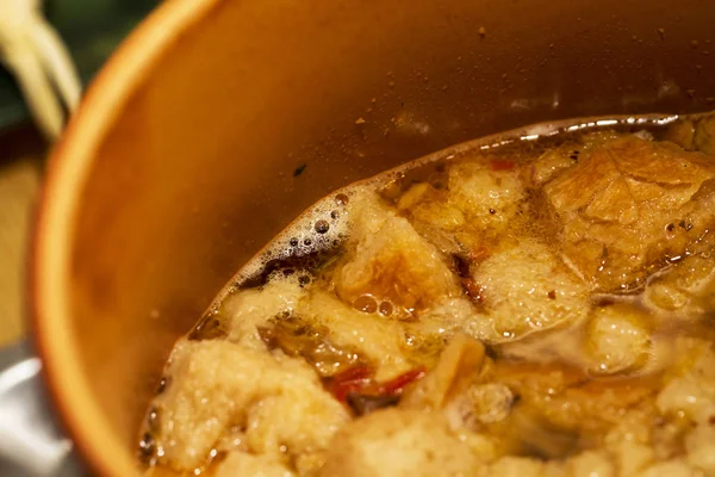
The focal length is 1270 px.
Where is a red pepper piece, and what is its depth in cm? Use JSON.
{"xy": [349, 382], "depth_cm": 29.0}
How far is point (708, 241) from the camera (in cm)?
31.5
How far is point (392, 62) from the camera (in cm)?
30.5
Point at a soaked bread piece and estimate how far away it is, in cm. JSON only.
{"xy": [241, 404], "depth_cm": 27.7}
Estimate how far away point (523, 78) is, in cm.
32.8
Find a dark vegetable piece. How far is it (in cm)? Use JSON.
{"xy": [370, 402], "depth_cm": 28.3}
